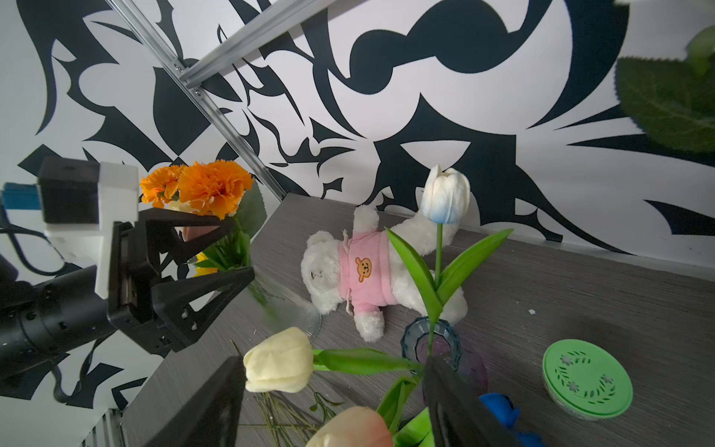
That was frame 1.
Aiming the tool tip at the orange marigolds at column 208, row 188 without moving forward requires 14.4 centimetres left and 0.3 centimetres up.
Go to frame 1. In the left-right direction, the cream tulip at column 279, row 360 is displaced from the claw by 4.1 centimetres left.
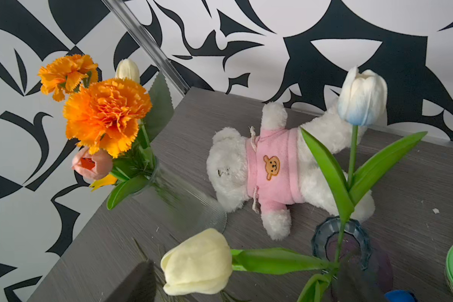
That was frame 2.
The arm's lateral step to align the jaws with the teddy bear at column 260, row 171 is 0.3 centimetres right.
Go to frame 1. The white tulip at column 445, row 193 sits 15.1 centimetres from the gripper's fingertips.
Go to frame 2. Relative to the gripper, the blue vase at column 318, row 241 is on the right.
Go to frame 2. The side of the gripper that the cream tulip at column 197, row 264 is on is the left.
